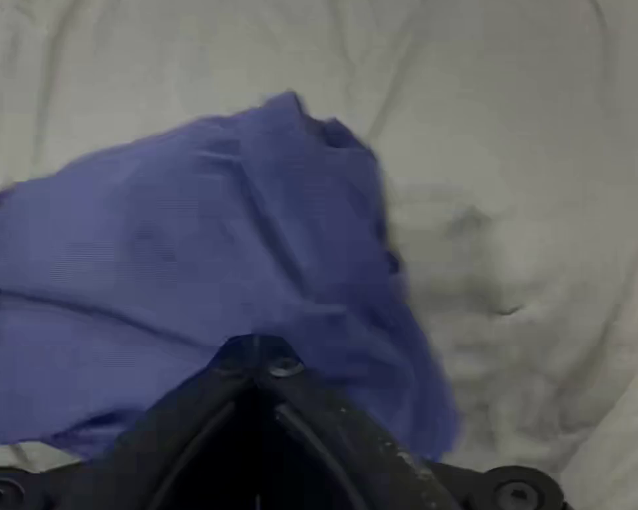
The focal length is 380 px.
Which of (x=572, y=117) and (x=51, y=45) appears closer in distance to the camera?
(x=572, y=117)

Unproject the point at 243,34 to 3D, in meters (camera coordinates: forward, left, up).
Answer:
(0.171, 0.038, 0.116)

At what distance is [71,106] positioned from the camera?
192mm

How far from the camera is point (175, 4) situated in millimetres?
181

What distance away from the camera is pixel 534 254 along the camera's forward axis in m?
0.141

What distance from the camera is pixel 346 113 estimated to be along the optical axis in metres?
0.159

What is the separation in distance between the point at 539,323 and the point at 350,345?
0.267ft

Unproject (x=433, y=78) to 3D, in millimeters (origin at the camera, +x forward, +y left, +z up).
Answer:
(152, -54, 76)

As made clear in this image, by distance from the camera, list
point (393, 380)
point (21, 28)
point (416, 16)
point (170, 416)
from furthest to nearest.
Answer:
point (21, 28)
point (416, 16)
point (393, 380)
point (170, 416)

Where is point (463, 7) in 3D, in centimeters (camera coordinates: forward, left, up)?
(15.0, -7.7, 11.6)

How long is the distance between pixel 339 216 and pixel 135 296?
84mm

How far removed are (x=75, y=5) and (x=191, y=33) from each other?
135 mm

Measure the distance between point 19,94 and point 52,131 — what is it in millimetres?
68

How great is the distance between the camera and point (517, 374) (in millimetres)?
139

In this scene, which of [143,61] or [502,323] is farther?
[143,61]

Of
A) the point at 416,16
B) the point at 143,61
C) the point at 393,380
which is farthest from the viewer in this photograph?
the point at 143,61

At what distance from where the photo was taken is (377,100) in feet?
0.512

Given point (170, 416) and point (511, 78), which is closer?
point (170, 416)

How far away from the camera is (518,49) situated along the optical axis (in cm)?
14.4

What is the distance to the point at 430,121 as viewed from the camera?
0.152m

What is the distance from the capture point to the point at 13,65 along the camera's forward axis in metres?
0.212

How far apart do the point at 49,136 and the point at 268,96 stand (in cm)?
15.7

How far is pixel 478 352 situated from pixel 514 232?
50 millimetres
